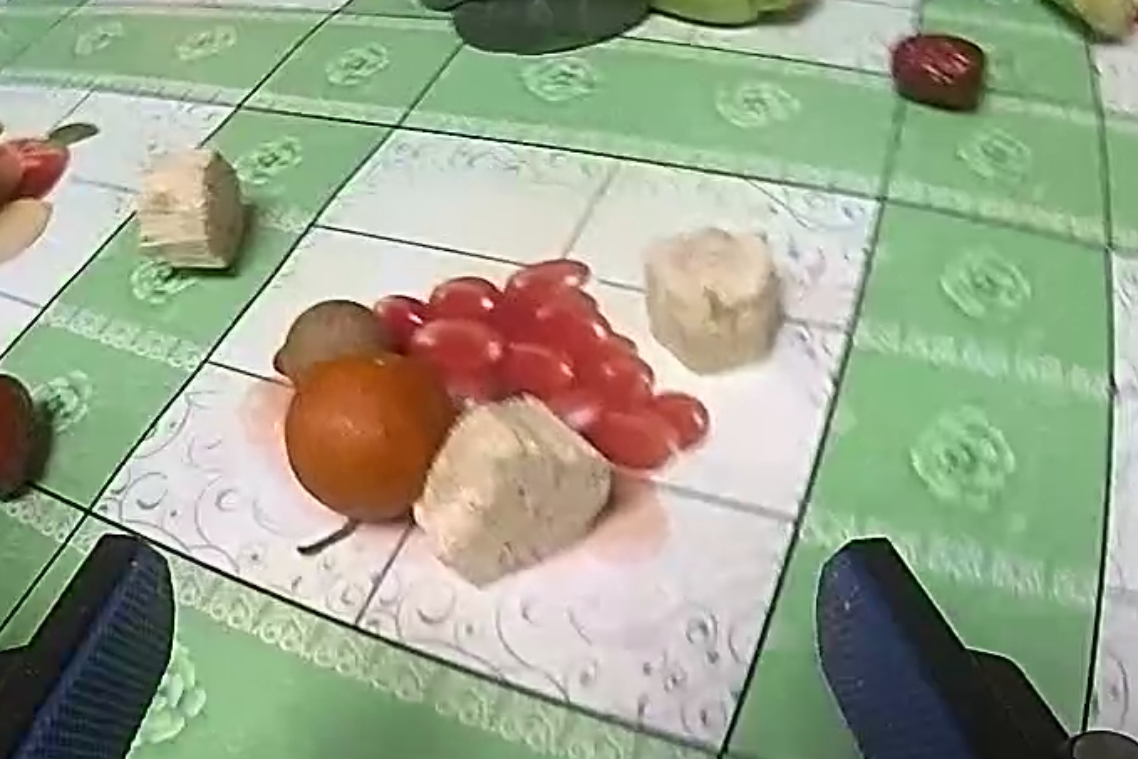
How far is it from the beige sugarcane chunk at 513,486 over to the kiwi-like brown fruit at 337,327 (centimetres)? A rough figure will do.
Approx. 6cm
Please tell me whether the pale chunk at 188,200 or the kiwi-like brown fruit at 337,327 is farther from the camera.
The pale chunk
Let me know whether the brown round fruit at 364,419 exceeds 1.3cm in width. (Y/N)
Y
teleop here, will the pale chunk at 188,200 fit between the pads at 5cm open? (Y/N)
Y
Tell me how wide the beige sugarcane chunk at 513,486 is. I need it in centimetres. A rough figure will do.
Approx. 3cm
